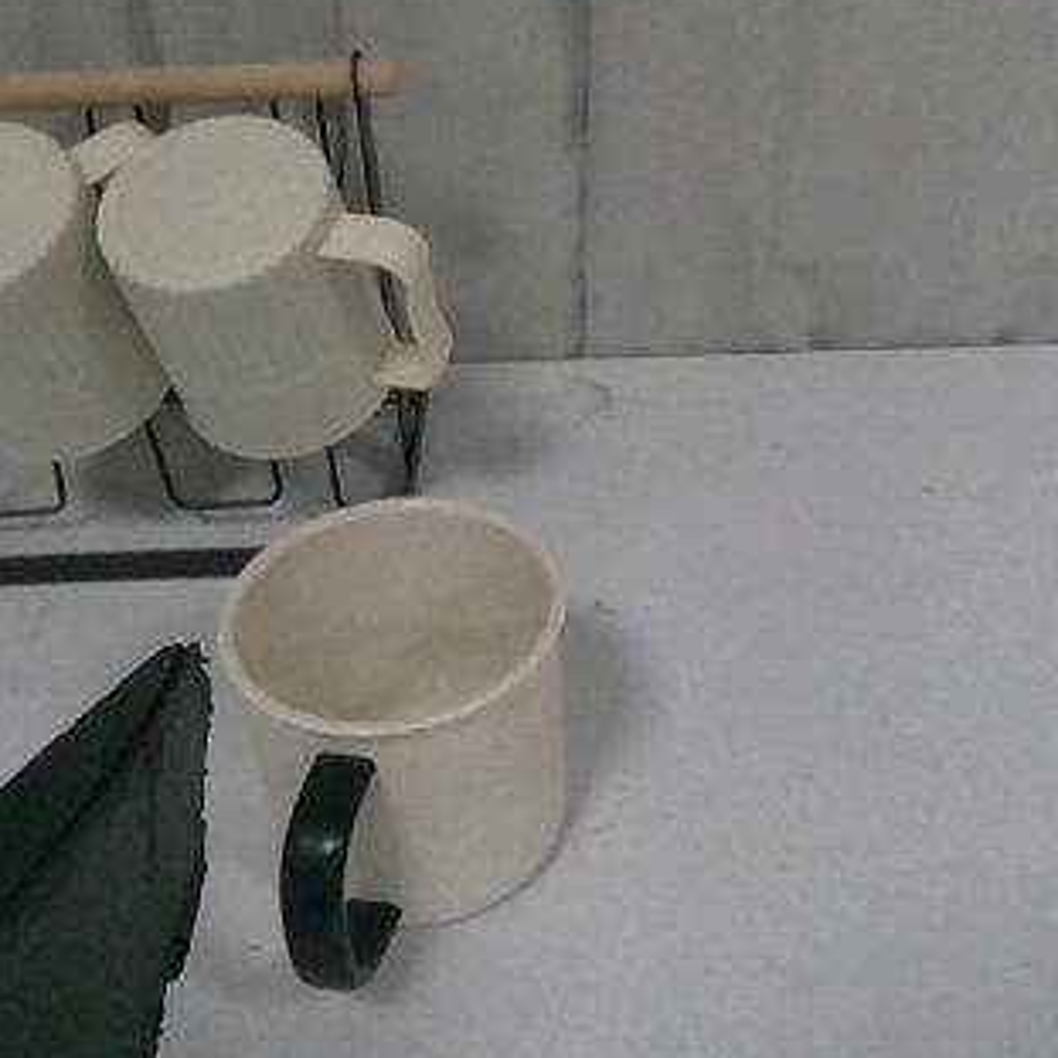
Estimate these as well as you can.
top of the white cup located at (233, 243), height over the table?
6.6 inches
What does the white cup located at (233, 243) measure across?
3.3 inches
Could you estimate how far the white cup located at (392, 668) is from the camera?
17.2 inches
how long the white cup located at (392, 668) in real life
4.7 inches
